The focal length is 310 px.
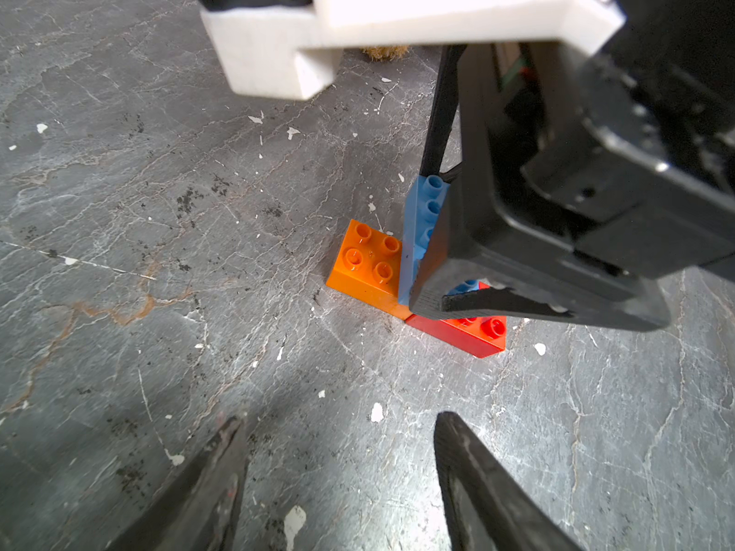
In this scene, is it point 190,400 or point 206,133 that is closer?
point 190,400

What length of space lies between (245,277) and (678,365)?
0.293 metres

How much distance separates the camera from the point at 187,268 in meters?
0.145

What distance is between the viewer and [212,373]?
0.431 ft

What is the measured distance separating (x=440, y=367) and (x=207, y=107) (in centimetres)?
20.7

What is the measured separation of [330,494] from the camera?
13.0 centimetres

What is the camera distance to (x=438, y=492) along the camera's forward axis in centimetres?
14.5

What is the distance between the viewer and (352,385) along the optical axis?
0.494 ft

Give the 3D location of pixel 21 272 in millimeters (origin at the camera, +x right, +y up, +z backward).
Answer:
(-148, 1, -121)

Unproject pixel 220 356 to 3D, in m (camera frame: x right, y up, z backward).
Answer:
(-0.066, -0.034, -0.136)

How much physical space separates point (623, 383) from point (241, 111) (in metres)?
0.296

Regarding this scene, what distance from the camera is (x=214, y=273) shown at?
0.149m

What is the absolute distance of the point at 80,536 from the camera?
0.099 m

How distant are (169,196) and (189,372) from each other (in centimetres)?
8.9

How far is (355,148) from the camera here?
0.723 ft

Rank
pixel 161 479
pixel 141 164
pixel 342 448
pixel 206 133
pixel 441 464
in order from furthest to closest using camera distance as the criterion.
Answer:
pixel 206 133, pixel 141 164, pixel 342 448, pixel 161 479, pixel 441 464

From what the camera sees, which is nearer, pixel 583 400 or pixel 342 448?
pixel 342 448

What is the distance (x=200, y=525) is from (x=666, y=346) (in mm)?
300

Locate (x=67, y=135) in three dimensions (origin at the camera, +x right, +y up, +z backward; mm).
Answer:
(-162, 71, -151)

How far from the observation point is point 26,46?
0.163 meters

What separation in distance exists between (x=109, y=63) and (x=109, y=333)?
0.551ft

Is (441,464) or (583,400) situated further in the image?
(583,400)

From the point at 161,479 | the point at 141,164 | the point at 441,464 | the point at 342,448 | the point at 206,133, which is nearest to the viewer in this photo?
the point at 441,464
